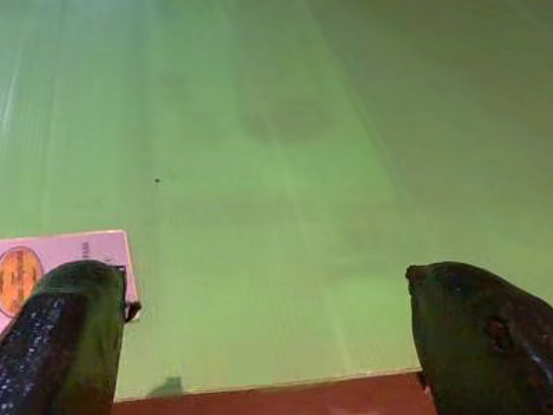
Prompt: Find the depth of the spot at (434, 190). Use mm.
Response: around 300 mm

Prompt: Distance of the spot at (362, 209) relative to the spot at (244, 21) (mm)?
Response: around 194 mm

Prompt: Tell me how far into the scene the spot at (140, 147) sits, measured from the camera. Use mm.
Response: around 291 mm

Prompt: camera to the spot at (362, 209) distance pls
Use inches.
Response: around 11.1 in

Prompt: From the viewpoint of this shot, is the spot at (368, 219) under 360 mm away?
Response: yes

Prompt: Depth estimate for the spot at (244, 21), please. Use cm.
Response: around 40.4 cm

